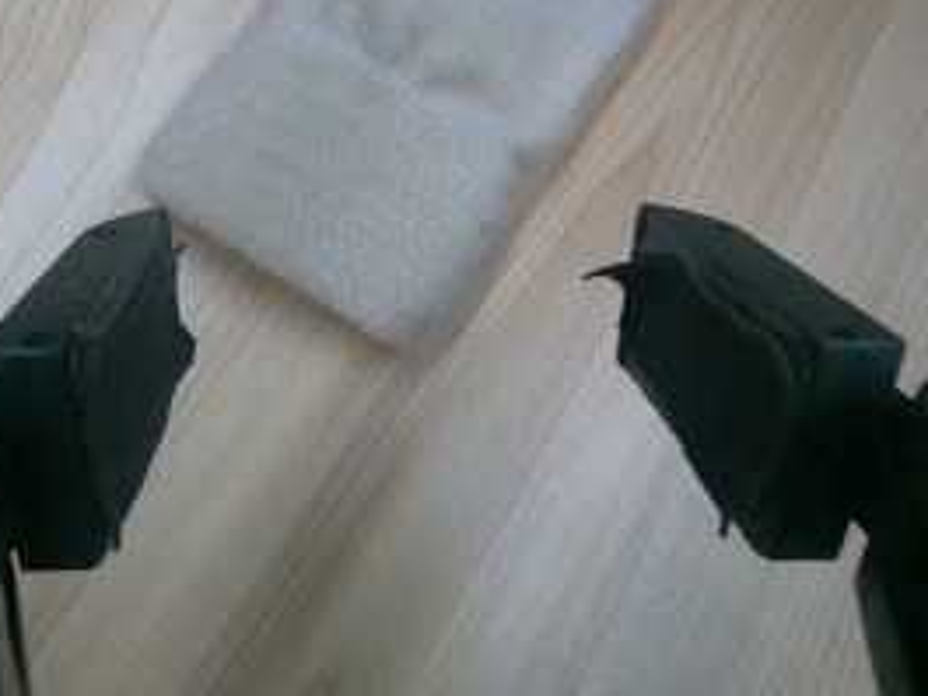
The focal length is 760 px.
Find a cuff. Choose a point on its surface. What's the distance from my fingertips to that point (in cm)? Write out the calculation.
Where the fingertips would meet: pixel (387, 243), depth ≈ 10.8 cm
Cuff: pixel (348, 197), depth ≈ 16.2 cm
Forward = object depth − fingertip depth = 16.2 − 10.8 = 5.4 cm
Right of the fingertips ≈ -0.6 cm
Down from the fingertips ≈ -1.2 cm
Distance = √(forward² + right² + down²) = √(5.4² + (-0.6)² + (-1.2)²) = 5.6 cm
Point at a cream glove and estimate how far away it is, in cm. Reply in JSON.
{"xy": [435, 85], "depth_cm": 17.3}
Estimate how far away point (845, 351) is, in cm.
7.0
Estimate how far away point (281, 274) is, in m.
0.159
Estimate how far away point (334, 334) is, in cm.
16.9
